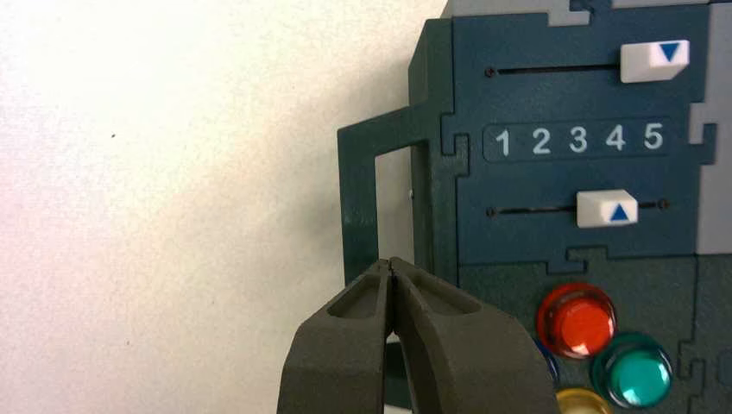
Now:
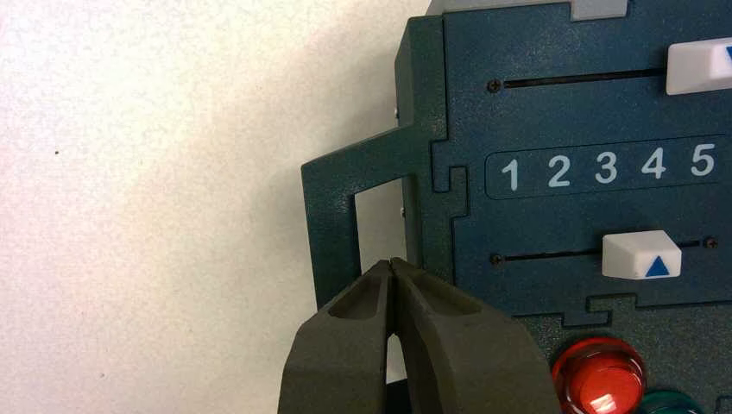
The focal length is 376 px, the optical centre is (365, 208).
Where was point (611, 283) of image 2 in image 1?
[585, 235]
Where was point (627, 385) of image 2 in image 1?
[601, 326]
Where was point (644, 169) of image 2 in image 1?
[608, 142]
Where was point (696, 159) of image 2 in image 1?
[648, 135]
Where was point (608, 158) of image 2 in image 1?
[579, 131]
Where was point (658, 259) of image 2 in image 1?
[619, 206]
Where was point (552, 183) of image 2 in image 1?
[535, 150]
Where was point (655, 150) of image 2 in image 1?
[616, 127]
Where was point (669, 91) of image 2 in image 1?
[623, 80]
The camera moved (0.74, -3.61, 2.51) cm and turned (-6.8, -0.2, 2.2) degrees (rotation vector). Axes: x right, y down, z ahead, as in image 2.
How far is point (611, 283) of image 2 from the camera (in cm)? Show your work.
Match in image 1: (585, 235)
Lens distortion: small
Corrected for the turn = (585, 235) rotated by (6.8, 0.2, -2.2) degrees = (587, 182)
Parallax in y = 182 - 283 = -101 px
Pixels from centre = 182 - 208 = -26 px
Depth = (focal length · move down - pixels from centre · move ahead) / parallax = (376 · (-3.61) - (-26) · 2.51) / (-101) = (-1357.36 - (-65.26)) / (-101) = -1292.1 / (-101) = 12.8 cm
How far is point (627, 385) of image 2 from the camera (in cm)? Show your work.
Match in image 1: (601, 326)
Lens distortion: small
Corrected for the turn = (601, 326) rotated by (6.8, 0.2, -2.2) degrees = (600, 270)
Parallax in y = 270 - 385 = -115 px
Pixels from centre = 270 - 208 = 62 px
Depth = (focal length · move down - pixels from centre · move ahead) / parallax = (376 · (-3.61) - 62 · 2.51) / (-115) = (-1357.36 - 155.62) / (-115) = -1512.98 / (-115) = 13.2 cm
